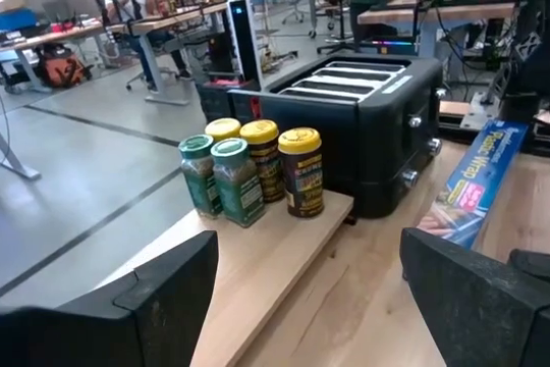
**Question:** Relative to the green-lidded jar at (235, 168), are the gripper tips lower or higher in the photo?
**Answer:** Lower.

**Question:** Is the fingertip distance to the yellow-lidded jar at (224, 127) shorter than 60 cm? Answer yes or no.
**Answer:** Yes.

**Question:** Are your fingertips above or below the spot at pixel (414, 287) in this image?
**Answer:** Above.

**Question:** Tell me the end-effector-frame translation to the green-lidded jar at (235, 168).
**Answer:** 5.8 cm to the left, 5.9 cm down and 27.7 cm forward.

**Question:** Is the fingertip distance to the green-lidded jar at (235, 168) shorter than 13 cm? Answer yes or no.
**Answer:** No.

